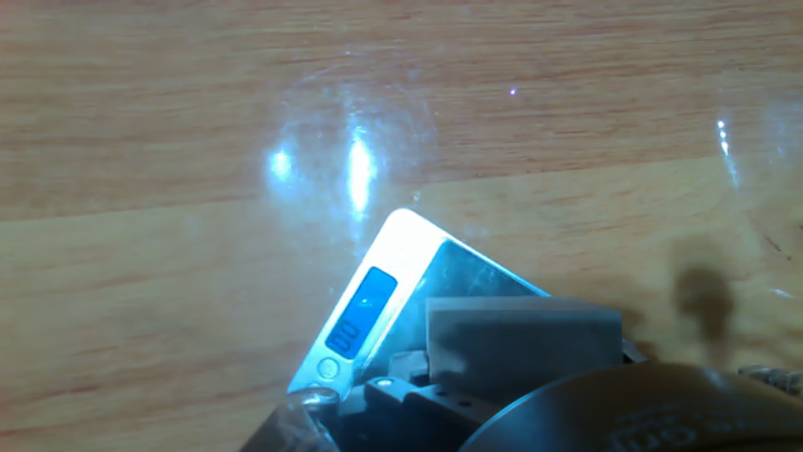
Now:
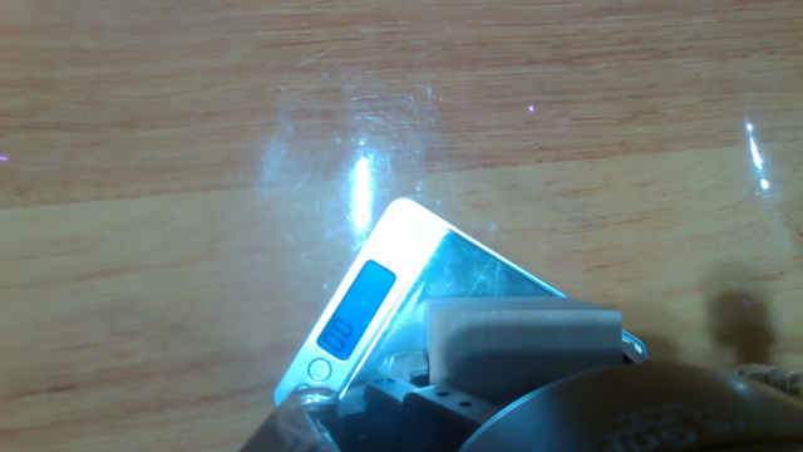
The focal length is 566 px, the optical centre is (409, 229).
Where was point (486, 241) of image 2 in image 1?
[479, 248]
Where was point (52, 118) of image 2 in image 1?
[65, 133]
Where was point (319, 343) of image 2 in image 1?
[327, 344]
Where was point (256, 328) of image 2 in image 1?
[266, 330]
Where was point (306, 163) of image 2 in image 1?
[310, 175]
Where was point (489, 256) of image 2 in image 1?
[483, 263]
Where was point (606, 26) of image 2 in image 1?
[590, 45]
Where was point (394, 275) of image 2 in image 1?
[396, 280]
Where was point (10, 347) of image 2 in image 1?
[33, 351]
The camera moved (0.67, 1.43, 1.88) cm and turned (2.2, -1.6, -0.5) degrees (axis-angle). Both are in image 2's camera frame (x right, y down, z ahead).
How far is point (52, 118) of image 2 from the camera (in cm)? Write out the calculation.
In image 1: (65, 133)
Lens distortion: small
Corrected for the turn = (65, 133) rotated by (-2.2, 1.6, 0.5) degrees = (89, 154)
Shift in x = 89 − 52 = 37 px
Pixels from centre = 89 − 409 = -320 px
Depth = (focal length × move right − pixels from centre × move ahead) / shift = (566 × 0.67 − (-320) × 1.88) / 37 = (379.22 − (-601.6)) / 37 = 980.82 / 37 = 26.5 cm
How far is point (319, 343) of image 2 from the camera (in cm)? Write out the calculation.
In image 1: (327, 344)
Lens distortion: small
Corrected for the turn = (327, 344) rotated by (-2.2, 1.6, 0.5) degrees = (341, 366)
Shift in y = 366 − 343 = 23 px
Pixels from centre = 366 − 229 = 137 px
Depth = (focal length × move down − pixels from centre × move ahead) / shift = (566 × 1.43 − 137 × 1.88) / 23 = (809.38 − 257.56) / 23 = 551.82 / 23 = 24.0 cm
